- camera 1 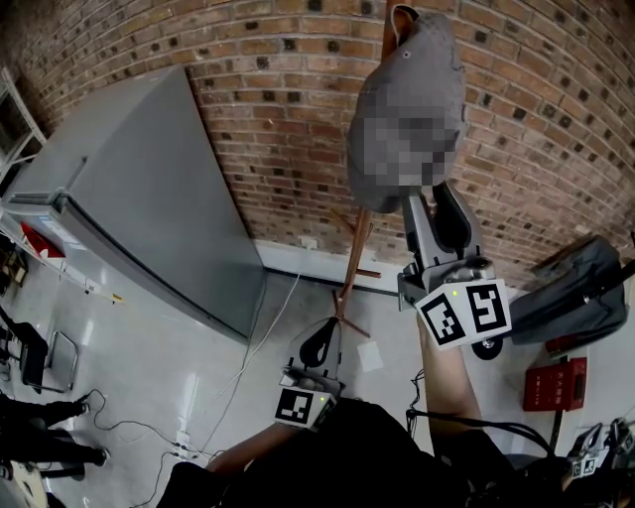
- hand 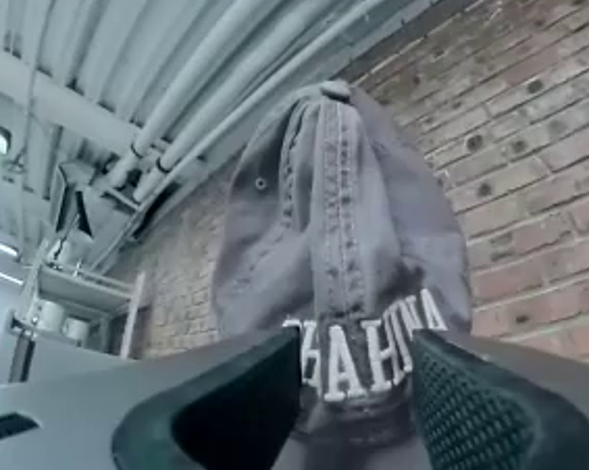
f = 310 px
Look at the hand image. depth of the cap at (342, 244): 12 centimeters
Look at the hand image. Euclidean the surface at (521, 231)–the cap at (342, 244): 50 centimeters
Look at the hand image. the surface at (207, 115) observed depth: 132 centimeters
